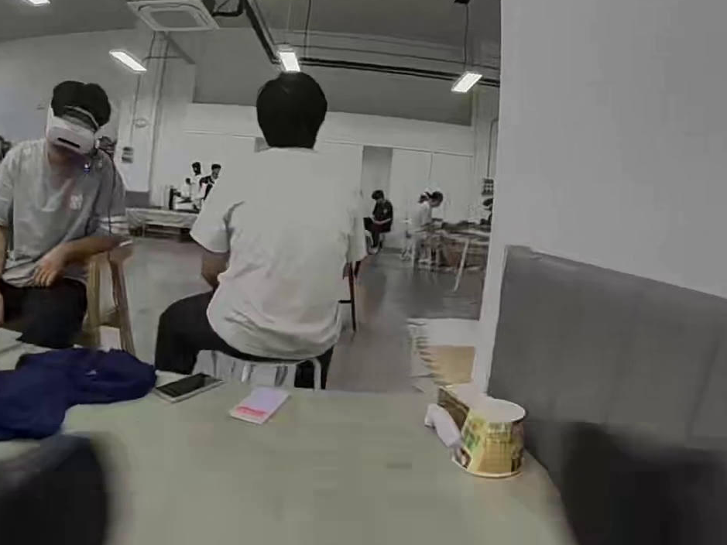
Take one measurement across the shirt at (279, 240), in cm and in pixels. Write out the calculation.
Real span ≈ 58.4 cm
Edge pixels: (262, 150), (301, 357)
Apparent span = √((301 − 262)² + (357 − 150)²) = 211 px
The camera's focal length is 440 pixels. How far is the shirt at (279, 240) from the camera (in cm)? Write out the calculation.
Distance from the camera = focal length × real span ÷ apparent span = 440 × 58.4 ÷ 211 = 121.8 cm
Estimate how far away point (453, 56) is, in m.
9.205
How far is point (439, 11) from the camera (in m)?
8.311
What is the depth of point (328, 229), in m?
1.177
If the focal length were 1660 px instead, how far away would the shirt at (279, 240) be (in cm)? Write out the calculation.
Distance from the camera = focal length × real span ÷ apparent span = 1660 × 58.4 ÷ 211 = 459.5 cm
